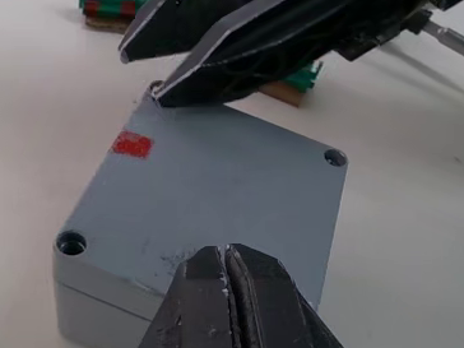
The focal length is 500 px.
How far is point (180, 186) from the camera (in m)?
0.145
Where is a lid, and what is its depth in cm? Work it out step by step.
Pixel: (214, 190)
Endpoints: (85, 191), (331, 243)
Size in pixels = √((331 − 85)² + (243 − 191)²) = 251 px
Actual size ≈ 7.1 cm
Distance = focal length × actual size / size in pixels = 500 × 7.1 / 251 = 14.1 cm
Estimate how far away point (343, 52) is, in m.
0.158
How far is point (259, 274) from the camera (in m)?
0.078
